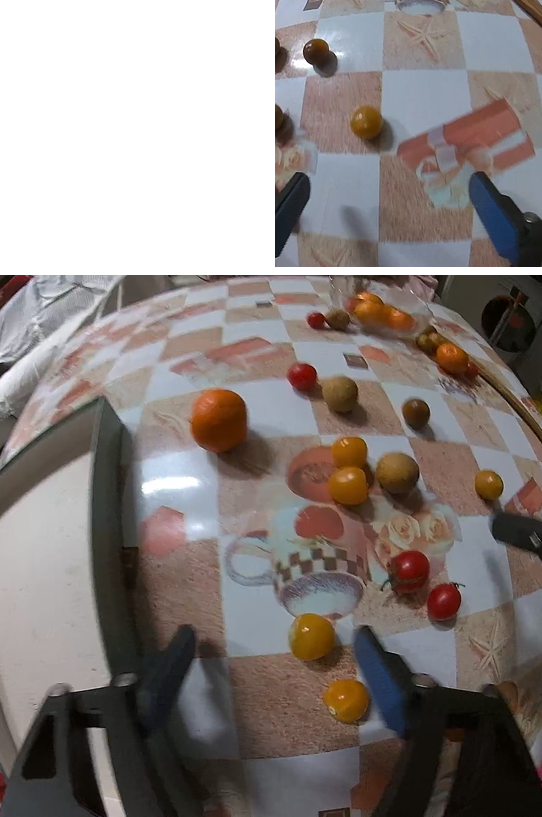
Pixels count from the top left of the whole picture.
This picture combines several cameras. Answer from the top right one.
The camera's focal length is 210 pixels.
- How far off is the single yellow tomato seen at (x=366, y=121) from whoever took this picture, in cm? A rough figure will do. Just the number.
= 13
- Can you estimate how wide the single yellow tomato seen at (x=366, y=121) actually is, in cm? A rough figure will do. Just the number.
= 2
